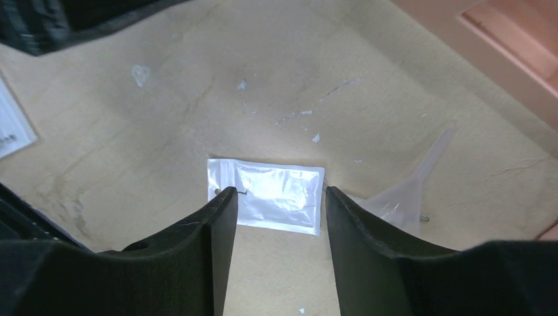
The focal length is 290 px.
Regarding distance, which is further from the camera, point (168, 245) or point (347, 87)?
point (347, 87)

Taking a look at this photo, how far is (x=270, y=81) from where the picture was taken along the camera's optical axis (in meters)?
0.219

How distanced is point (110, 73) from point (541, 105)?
31.5 cm

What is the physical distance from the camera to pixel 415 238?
0.269 ft

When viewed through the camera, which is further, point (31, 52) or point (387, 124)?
point (387, 124)

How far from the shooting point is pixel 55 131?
253mm

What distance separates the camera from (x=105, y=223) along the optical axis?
0.891ft

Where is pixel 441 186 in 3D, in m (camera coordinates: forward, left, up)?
(0.222, -0.123, -0.019)

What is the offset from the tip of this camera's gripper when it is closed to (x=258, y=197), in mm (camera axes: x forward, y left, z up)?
(93, 20, -14)

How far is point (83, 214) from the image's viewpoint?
27.2 centimetres

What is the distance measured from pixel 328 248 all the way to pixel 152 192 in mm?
163

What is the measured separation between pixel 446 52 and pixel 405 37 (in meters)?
0.031

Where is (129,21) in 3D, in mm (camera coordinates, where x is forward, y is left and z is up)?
(89, 49, 44)

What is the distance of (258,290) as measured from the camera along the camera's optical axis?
0.268 metres

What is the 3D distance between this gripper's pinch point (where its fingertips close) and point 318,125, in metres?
0.090

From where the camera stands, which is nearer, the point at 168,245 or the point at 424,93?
the point at 168,245

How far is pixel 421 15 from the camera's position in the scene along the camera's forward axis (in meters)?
0.184

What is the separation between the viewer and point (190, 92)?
22.9 centimetres

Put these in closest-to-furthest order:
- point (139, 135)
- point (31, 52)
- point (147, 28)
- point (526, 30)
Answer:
point (31, 52) → point (526, 30) → point (147, 28) → point (139, 135)

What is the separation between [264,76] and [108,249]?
0.227 metres

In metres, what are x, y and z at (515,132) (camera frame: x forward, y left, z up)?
(0.206, -0.168, 0.022)

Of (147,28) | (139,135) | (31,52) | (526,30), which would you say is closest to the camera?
(31,52)

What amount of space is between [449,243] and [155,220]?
0.257m

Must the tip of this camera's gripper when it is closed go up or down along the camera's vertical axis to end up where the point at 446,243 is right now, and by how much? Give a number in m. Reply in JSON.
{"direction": "down", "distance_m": 0.051}

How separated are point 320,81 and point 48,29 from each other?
0.171 metres

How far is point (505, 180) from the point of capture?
0.215 metres

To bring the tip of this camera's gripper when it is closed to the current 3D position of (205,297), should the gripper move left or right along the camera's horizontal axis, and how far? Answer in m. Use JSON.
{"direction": "left", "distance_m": 0.022}
